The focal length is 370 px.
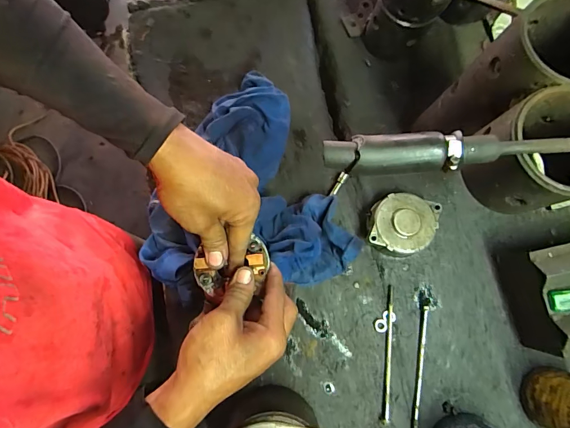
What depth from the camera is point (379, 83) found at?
0.57 meters

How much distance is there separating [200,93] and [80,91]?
302mm

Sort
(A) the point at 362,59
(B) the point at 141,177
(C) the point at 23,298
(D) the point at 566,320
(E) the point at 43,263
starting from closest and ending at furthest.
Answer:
1. (C) the point at 23,298
2. (E) the point at 43,263
3. (D) the point at 566,320
4. (A) the point at 362,59
5. (B) the point at 141,177

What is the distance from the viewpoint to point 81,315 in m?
0.34

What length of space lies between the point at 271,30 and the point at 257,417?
51.7 centimetres

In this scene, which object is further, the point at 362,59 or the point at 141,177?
the point at 141,177

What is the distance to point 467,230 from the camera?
1.663ft

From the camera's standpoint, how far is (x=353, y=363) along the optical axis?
18.80 inches

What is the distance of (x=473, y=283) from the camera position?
1.639 ft

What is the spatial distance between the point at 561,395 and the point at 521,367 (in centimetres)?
7.1

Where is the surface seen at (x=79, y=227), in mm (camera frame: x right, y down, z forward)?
(-259, 17, 452)

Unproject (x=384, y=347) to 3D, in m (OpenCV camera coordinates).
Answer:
(0.127, 0.172, 0.479)

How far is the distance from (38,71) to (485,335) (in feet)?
1.83

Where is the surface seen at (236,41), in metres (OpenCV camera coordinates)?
(-0.075, -0.260, 0.562)

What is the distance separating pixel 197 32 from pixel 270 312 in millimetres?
446

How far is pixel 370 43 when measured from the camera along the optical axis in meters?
0.56

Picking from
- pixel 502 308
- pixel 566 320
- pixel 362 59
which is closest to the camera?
pixel 566 320

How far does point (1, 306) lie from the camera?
9.52 inches

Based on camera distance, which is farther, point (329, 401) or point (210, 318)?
point (329, 401)

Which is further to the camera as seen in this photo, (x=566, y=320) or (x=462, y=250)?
(x=462, y=250)

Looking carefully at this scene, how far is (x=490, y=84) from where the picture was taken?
359 millimetres

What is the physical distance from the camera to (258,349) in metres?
0.31

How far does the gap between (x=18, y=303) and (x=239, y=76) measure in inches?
16.38
